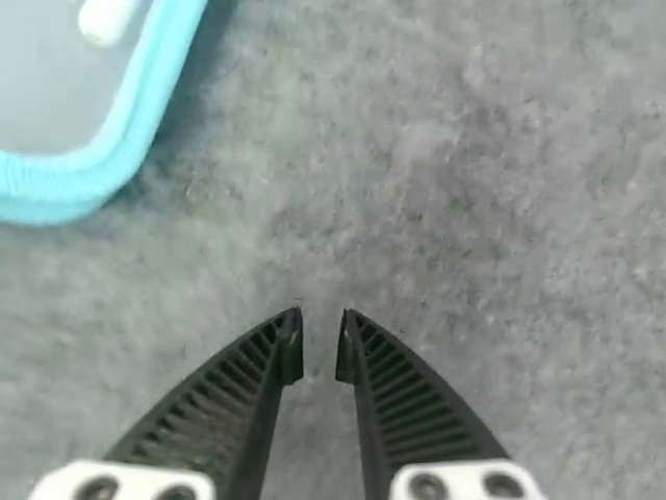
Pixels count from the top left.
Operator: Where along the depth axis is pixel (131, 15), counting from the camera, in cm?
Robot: 14.4 centimetres.
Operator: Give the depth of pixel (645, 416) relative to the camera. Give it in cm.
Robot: 16.7 centimetres.
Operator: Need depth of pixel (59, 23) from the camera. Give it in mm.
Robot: 138 millimetres.
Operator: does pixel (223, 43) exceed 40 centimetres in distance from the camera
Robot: No.
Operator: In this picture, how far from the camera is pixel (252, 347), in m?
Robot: 0.111 metres.
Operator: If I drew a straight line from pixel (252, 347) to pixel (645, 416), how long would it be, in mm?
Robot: 145 millimetres.
